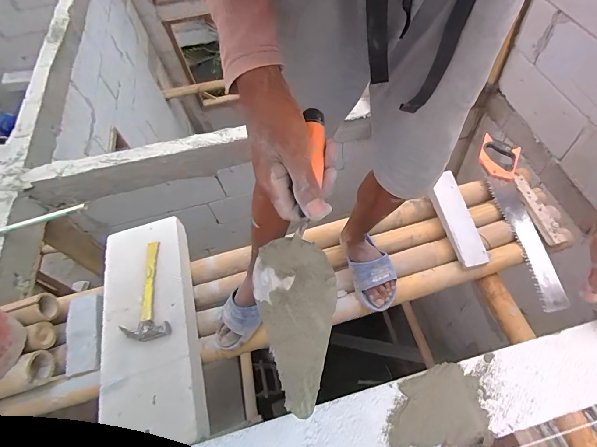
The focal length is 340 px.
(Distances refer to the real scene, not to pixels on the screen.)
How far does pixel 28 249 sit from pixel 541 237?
168.1 centimetres

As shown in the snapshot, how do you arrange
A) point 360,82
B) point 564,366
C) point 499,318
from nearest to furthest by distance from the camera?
point 564,366, point 360,82, point 499,318

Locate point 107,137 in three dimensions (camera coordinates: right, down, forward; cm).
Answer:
(-108.1, -49.2, 209.7)

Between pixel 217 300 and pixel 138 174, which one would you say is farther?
pixel 138 174

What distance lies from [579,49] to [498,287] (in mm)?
847

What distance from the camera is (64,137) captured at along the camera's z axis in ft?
5.61

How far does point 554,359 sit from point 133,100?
2836 millimetres

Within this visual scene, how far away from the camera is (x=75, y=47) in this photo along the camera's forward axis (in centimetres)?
204.9

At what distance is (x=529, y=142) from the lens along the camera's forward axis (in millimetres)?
1327

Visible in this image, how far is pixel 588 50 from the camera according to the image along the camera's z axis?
100.1 centimetres

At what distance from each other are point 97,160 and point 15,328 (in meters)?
0.76

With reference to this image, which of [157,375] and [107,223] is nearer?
[157,375]

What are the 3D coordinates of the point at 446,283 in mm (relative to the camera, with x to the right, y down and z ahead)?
(407, 164, 894)

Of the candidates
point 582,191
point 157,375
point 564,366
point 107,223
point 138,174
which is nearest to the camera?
point 564,366

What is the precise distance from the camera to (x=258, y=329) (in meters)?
0.87

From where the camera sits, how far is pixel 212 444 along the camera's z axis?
0.35 metres

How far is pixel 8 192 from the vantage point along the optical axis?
138.3 centimetres

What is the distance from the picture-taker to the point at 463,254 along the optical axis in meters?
0.87

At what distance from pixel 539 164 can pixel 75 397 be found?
170.0 centimetres

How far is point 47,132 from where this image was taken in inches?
62.84

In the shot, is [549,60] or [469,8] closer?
[469,8]

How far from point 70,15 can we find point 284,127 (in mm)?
2377

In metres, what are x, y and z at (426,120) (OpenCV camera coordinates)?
(0.178, -0.142, 0.454)
